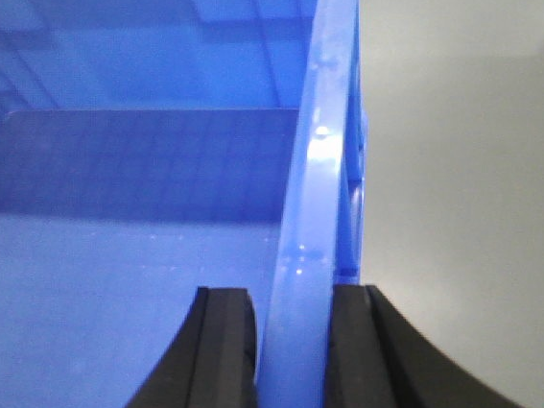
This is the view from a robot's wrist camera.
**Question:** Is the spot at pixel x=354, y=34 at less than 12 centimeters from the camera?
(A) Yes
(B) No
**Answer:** B

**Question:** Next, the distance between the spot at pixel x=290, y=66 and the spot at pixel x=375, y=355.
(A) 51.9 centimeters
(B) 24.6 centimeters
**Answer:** B

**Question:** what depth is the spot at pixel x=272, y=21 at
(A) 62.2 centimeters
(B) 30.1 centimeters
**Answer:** B

